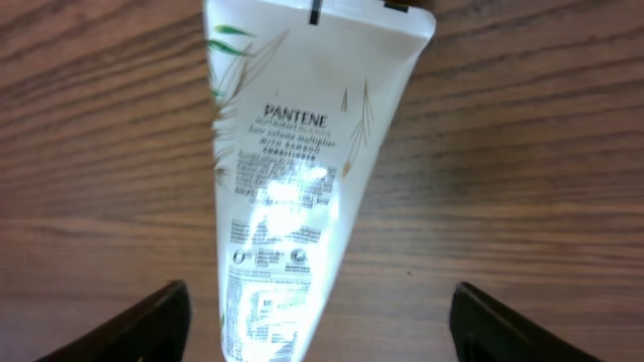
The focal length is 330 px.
> How far apart are the fingertips and the white tube at column 312, row 63?
7.7 centimeters
